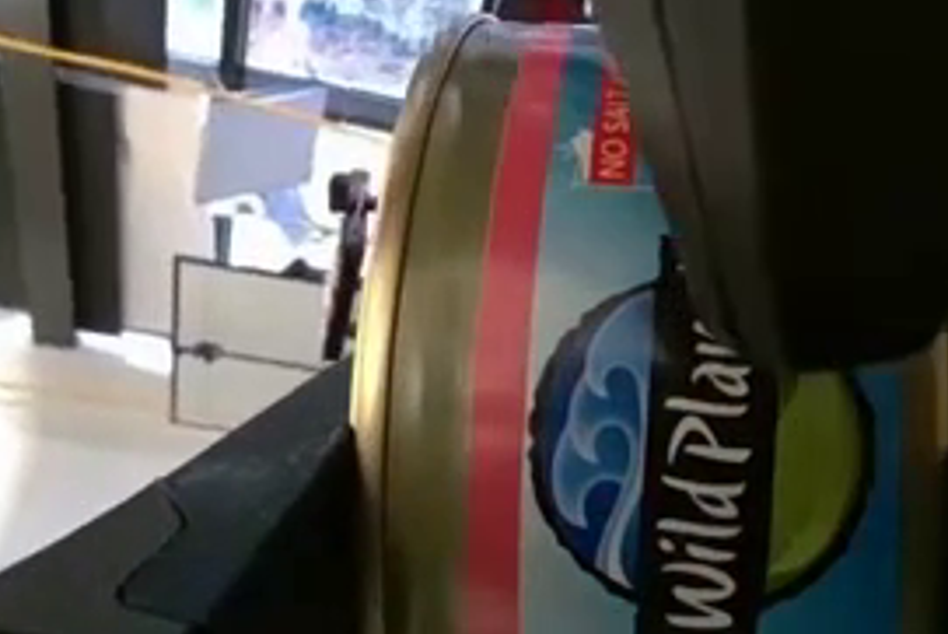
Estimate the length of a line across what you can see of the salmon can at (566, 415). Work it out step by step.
Physical span ~ 4.4 cm
Edges: (355, 415), (946, 415)
Apparent span = 946 - 355 = 591 px
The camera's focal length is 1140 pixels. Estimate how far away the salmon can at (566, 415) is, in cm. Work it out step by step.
Distance = focal length * physical span / apparent span = 1140 * 4.4 / 591 = 8.5 cm
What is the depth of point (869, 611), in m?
0.08
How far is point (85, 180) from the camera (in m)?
4.16
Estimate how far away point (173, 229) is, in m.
4.29
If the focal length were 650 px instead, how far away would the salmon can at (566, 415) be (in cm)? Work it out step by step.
Distance = focal length * physical span / apparent span = 650 * 4.4 / 591 = 4.8 cm
